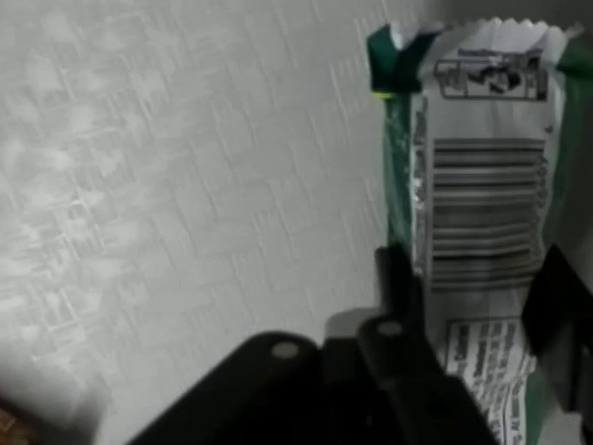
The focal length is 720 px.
What's the distance to the spot at pixel [129, 140] from the camera position? No need to be exact. Reply in plain English. Answer: The camera is separated from the spot at pixel [129, 140] by 191 millimeters.
Can you tell how far the spot at pixel [474, 199] is from the camera? No need to be exact. Reply in plain English. Answer: From the viewpoint of this photo, the spot at pixel [474, 199] is 144 millimeters away.
Distance between the spot at pixel [55, 311] and the spot at pixel [474, 199] please
No need to be exact. Reply in plain English. Answer: From the spot at pixel [55, 311] to the spot at pixel [474, 199] it is 128 millimeters.
